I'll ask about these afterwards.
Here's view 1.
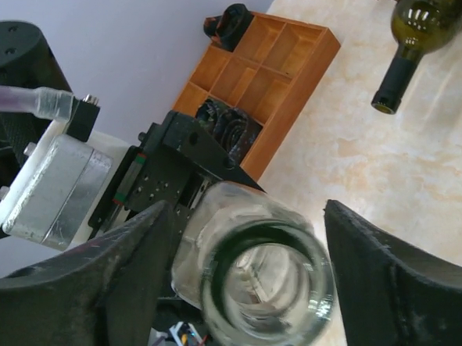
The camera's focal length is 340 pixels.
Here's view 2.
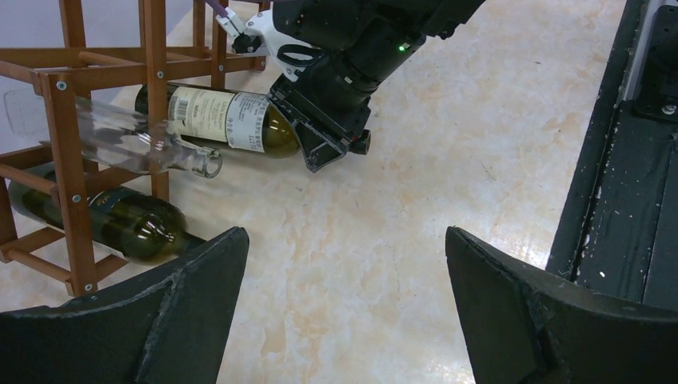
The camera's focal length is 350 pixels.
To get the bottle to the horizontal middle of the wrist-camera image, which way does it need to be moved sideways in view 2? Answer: Right.
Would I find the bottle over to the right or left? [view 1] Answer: Right.
